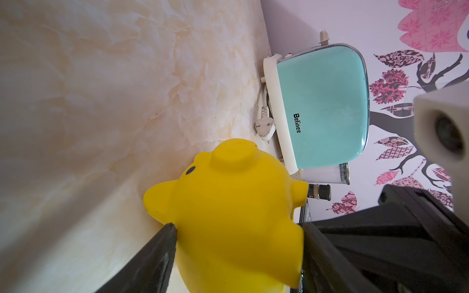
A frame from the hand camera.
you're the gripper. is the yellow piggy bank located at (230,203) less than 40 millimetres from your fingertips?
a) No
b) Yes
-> b) Yes
